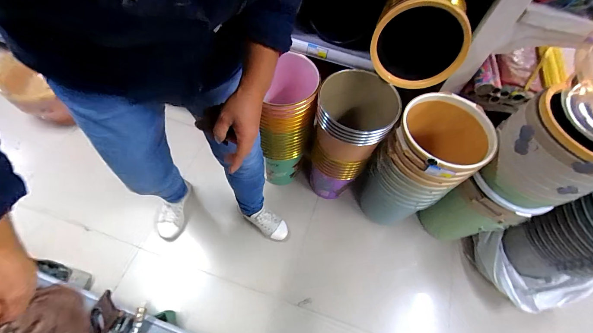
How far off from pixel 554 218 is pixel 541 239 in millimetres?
89

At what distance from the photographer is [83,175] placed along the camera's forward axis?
4.001 ft

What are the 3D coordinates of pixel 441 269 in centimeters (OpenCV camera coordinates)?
(60.3, 43.0, 115.9)

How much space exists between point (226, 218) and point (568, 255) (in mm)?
1190

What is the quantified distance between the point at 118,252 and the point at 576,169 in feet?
4.670

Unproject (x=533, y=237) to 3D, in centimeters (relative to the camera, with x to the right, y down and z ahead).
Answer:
(82.2, 24.5, 96.2)

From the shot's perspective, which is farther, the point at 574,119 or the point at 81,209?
the point at 81,209

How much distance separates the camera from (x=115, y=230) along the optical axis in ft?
3.667

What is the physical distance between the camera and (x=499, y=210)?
2.770 feet

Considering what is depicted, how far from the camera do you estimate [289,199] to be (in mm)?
1248

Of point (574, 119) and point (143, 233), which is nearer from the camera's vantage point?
point (574, 119)

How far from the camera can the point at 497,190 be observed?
79.5 centimetres

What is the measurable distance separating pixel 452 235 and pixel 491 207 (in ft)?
0.882

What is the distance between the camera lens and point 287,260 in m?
1.167

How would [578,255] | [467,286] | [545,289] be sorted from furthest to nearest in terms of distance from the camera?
[467,286], [545,289], [578,255]

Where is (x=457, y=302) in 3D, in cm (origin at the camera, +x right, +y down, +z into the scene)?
(66.0, 55.6, 113.6)

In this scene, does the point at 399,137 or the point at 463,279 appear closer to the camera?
the point at 399,137

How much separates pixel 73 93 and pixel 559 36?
3.619 feet

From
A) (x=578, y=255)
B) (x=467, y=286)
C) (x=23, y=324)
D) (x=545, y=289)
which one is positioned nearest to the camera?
(x=23, y=324)

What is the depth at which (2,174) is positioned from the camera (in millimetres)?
325

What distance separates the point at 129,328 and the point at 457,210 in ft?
3.673

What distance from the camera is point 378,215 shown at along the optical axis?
1.060 metres

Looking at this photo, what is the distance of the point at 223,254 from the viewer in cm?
116.8
